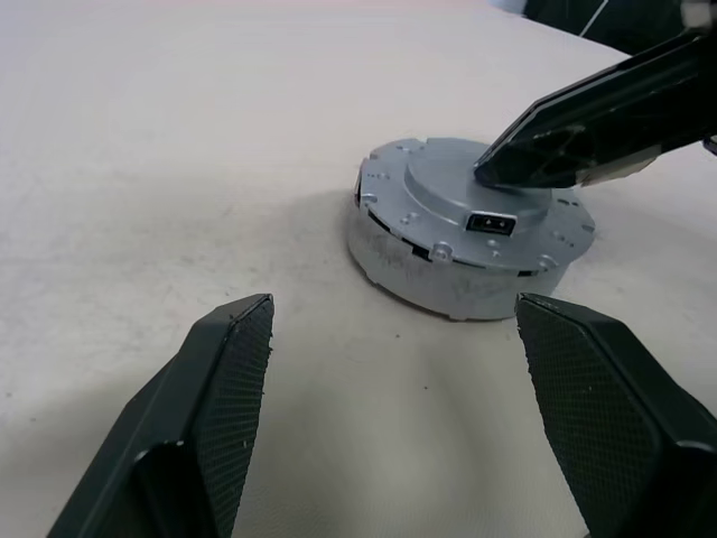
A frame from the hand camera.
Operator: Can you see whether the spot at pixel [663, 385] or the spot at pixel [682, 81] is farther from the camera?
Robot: the spot at pixel [682, 81]
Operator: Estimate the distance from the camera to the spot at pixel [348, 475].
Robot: 114 mm
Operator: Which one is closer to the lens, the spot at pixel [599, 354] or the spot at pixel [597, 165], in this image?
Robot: the spot at pixel [599, 354]
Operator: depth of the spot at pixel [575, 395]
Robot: 75 mm
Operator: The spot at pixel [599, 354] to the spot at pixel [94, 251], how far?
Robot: 170 mm
